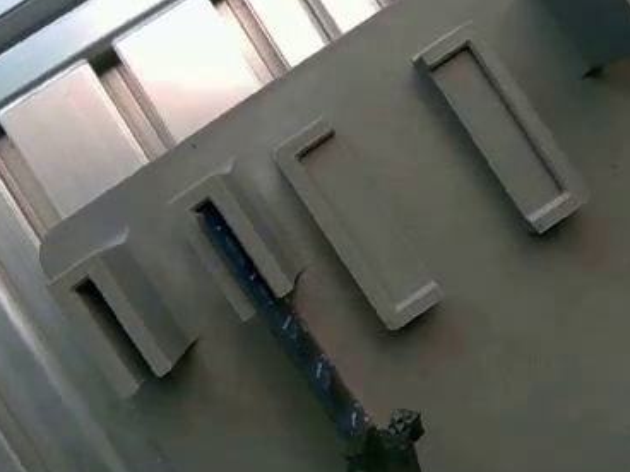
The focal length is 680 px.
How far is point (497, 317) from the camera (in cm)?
19.2
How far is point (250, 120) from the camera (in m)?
0.190
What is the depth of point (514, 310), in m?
0.192
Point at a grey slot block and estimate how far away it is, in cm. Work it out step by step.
Location: (516, 144)
Edge pixels: (442, 38), (564, 215)
Apparent span = sqrt((564 - 442)**2 + (215 - 38)**2) = 215 px
True span ~ 5.7 cm
Distance = focal length * true span / apparent span = 680 * 5.7 / 215 = 18.0 cm
